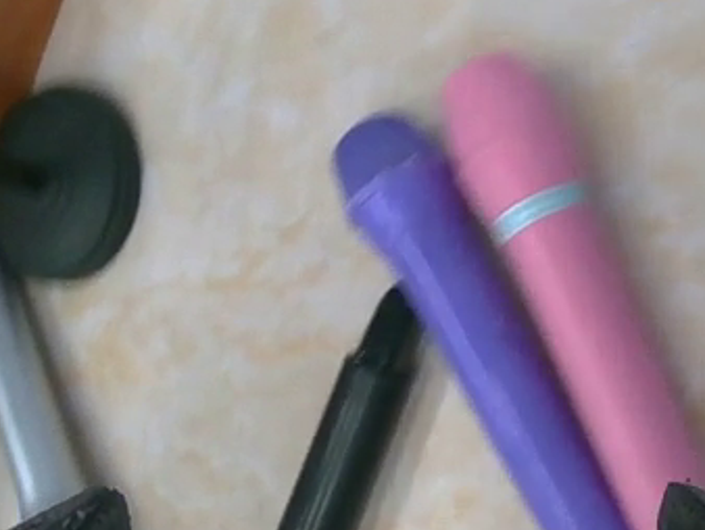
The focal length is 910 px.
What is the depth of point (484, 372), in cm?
35.3
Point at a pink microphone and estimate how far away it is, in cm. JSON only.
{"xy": [512, 145], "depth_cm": 33.8}
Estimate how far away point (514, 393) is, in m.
0.349
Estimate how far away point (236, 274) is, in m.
0.453
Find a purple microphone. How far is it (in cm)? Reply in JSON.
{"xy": [407, 211], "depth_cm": 35.9}
